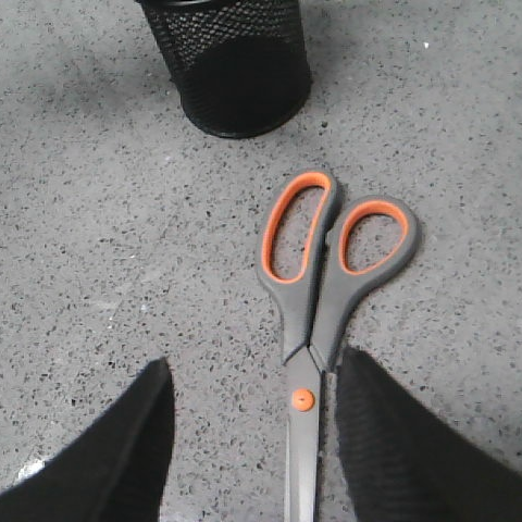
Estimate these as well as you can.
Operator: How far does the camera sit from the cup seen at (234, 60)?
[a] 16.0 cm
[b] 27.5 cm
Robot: b
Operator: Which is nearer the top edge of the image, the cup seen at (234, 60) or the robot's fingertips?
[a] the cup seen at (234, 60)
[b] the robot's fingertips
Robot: a
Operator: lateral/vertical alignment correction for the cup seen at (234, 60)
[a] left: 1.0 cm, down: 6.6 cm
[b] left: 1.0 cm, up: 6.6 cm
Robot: b
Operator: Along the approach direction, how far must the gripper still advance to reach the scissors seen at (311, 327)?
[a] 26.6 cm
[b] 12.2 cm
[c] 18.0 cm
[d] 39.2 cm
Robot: b
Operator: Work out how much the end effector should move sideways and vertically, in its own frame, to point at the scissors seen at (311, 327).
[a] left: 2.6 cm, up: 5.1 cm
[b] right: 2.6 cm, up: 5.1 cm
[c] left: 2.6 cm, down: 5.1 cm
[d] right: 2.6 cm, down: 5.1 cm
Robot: d
